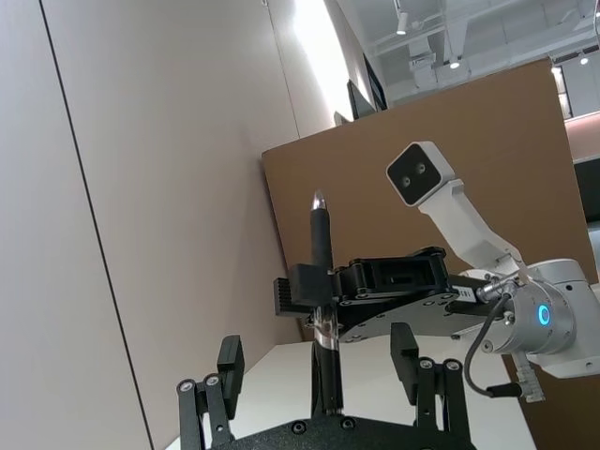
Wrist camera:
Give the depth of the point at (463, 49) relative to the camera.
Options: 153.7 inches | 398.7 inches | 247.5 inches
153.7 inches

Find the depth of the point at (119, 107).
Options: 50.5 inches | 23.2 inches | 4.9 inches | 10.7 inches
23.2 inches

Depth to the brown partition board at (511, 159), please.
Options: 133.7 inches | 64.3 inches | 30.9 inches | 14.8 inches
30.9 inches

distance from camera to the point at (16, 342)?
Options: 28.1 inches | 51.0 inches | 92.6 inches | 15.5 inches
15.5 inches

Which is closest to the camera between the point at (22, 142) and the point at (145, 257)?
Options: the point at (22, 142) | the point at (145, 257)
the point at (22, 142)

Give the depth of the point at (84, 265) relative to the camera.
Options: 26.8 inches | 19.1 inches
19.1 inches

